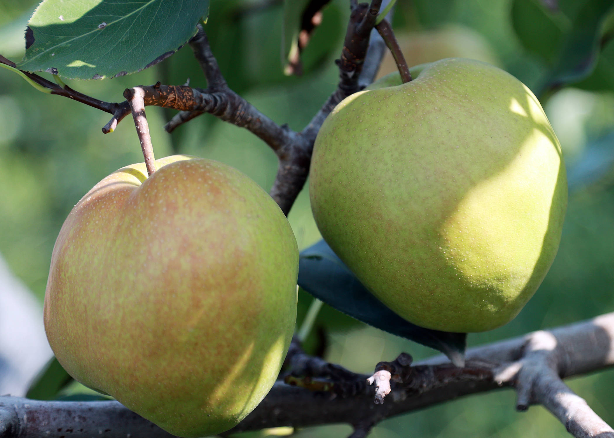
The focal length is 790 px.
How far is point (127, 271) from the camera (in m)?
0.212
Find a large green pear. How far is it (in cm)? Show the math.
Location: (174, 293)
Opposite edges: (160, 161), (191, 435)
Apparent span = √((191 − 160)² + (435 − 161)²) = 276 px
True span ≈ 7.6 cm
Depth = focal length × true span / apparent span = 790 × 7.6 / 276 = 21.8 cm
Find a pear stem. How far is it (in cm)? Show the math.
Location: (141, 124)
Opposite edges: (132, 88), (152, 173)
Apparent span = √((152 − 132)² + (173 − 88)²) = 87 px
True span ≈ 2.5 cm
Depth = focal length × true span / apparent span = 790 × 2.5 / 87 = 22.7 cm
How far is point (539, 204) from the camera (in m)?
0.248
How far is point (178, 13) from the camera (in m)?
0.255
